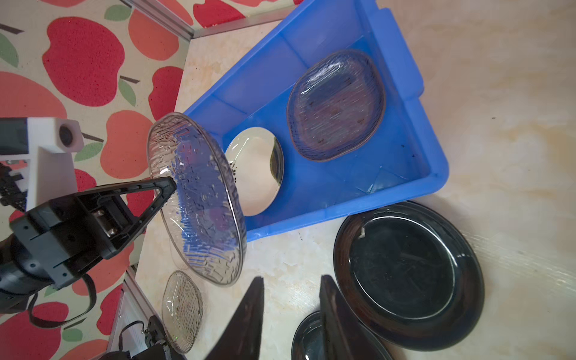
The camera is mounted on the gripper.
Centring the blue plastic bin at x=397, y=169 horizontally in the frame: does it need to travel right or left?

left

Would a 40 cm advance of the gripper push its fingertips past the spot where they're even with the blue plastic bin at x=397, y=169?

yes

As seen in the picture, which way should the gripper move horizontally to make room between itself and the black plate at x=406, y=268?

left

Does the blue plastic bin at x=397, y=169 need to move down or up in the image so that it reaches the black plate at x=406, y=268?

down

